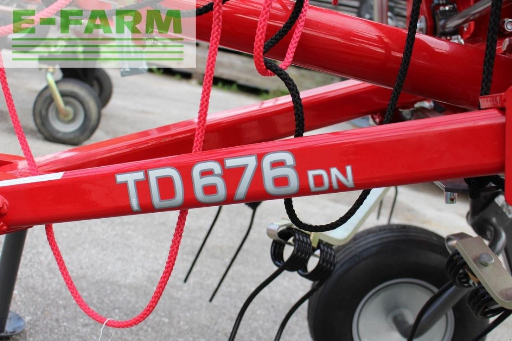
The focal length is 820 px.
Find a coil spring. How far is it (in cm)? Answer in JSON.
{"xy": [303, 255], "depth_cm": 181.5}
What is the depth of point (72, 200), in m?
1.592
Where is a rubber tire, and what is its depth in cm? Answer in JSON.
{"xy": [380, 269], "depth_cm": 191.2}
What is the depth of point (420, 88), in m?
1.669
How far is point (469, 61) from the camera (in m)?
1.658
